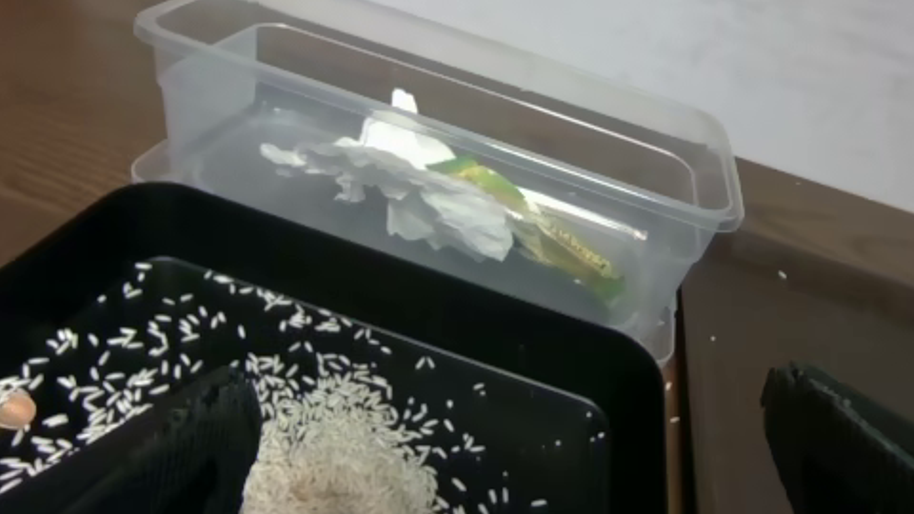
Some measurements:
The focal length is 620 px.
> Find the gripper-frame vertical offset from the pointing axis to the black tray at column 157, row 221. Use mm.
It's 84 millimeters down.
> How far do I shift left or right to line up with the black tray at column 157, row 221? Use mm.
About 176 millimeters to the left, I think.
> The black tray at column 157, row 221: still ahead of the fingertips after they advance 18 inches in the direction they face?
nope
